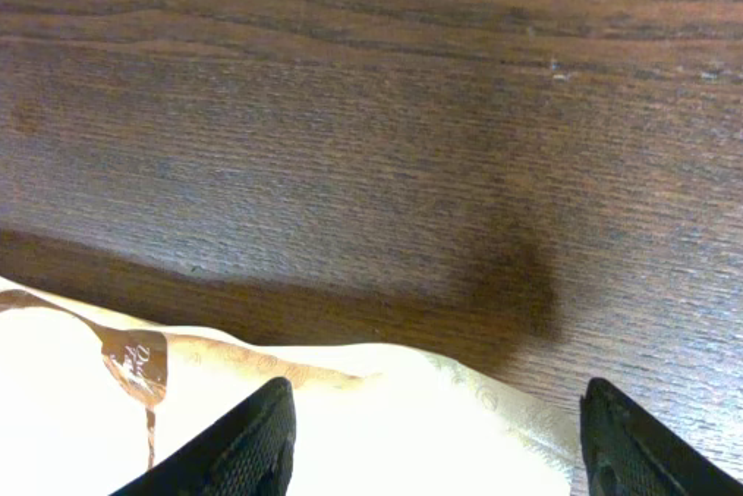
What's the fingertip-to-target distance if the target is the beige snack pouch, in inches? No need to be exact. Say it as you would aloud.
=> four inches
